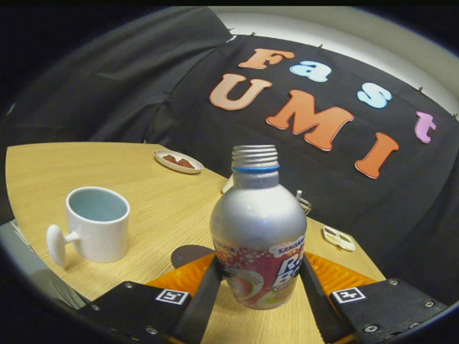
If the bottle at 258,228 is tapped gently on its right side as the camera sees it, so it shifts a bit, are the dark disc and the bottle at 258,228 closer together or further apart afterwards?
Closer together.

Supposing the image were spun a quarter turn twice, would the bottle at 258,228 lie to the left or right of the dark disc?
Left.

With one ping from a sonar on the camera, would it pick up the echo off the bottle at 258,228 after the one off the dark disc?
No.

Compared with the dark disc, does the bottle at 258,228 need the focus ring turned more toward infinity?
No.

